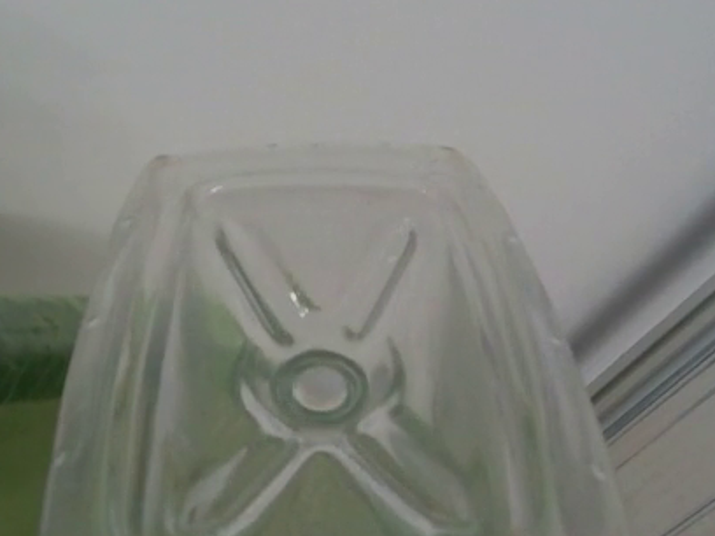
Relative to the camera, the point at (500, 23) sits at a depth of 36 cm.
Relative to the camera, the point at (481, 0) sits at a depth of 34 cm.
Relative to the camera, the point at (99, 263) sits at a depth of 34 cm.
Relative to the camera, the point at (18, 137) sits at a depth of 27 cm.
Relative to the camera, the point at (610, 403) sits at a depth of 70 cm.
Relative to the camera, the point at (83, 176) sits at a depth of 30 cm.
